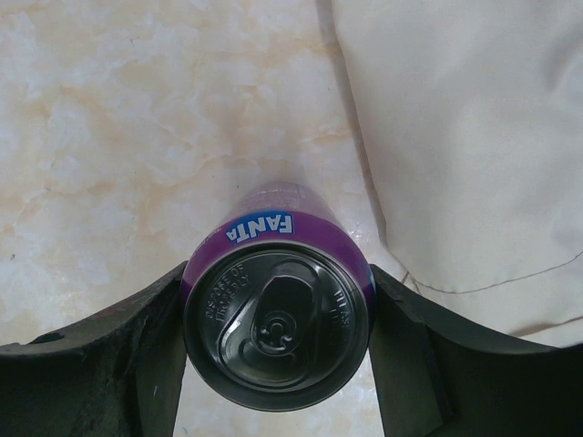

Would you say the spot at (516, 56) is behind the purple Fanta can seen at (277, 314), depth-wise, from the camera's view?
yes
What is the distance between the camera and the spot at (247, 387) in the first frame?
110 mm.
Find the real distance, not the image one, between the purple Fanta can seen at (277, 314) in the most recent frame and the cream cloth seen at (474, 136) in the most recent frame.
Best guess: 134 mm.
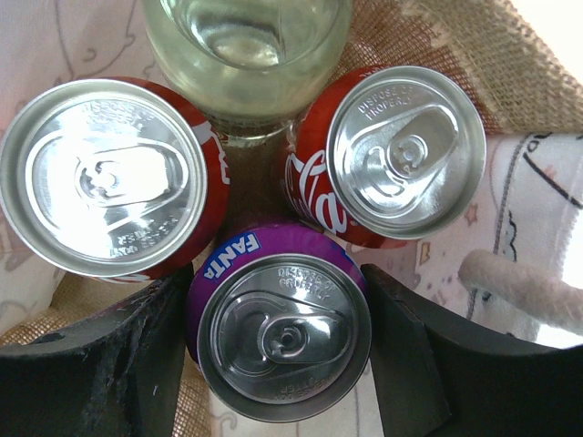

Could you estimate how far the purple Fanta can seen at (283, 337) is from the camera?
It's about 105 mm away.
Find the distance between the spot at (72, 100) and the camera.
94 mm.
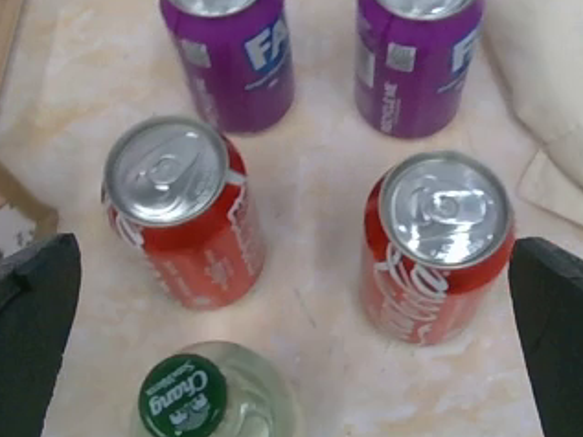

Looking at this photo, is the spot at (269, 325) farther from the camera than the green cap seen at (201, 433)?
yes
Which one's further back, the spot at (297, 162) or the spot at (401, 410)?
Looks like the spot at (297, 162).
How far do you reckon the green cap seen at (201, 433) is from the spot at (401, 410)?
~185 mm
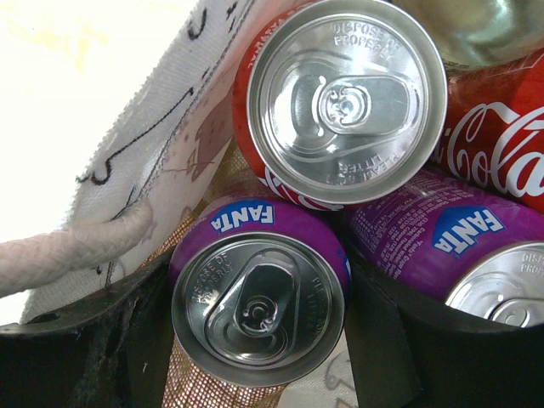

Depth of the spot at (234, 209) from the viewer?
Estimated at 105 mm.
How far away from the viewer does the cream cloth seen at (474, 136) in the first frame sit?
Looks like 172 mm.
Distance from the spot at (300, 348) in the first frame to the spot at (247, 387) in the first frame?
Approximately 22 mm.
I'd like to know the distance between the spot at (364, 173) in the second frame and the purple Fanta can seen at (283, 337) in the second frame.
They're about 54 mm apart.
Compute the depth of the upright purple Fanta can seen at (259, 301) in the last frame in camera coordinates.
Depth: 99 mm.
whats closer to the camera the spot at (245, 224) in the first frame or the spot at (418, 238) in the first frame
The nearer one is the spot at (245, 224) in the first frame.
